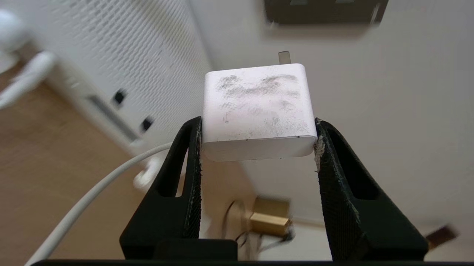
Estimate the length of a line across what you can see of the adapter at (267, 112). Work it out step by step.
Physical span ≈ 5.6 cm
Edges: (202, 118), (312, 108)
Span in pixels = √((312 - 202)² + (118 - 108)²) = 110 px
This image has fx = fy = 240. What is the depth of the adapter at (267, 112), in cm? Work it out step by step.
Depth = focal length · physical span / span in pixels = 240 · 5.6 / 110 = 12.2 cm
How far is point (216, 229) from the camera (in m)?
0.437
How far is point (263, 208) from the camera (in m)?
0.713
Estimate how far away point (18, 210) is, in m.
0.139
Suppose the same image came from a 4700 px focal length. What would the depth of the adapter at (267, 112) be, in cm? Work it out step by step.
Depth = focal length · physical span / span in pixels = 4700 · 5.6 / 110 = 239.3 cm
